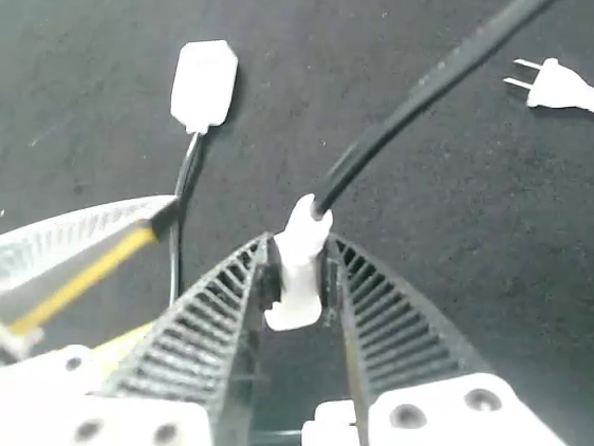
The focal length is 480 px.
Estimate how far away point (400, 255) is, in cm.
24.2
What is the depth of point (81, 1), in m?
0.39
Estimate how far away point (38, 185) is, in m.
0.33
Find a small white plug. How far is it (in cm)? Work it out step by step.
Location: (557, 87)
Edges: (560, 107), (565, 66)
Size in the image = √((565 - 560)² + (107 - 66)²) = 41 px
Physical size ≈ 2.0 cm
Distance = focal length × physical size / size in the image = 480 × 2.0 / 41 = 23.4 cm
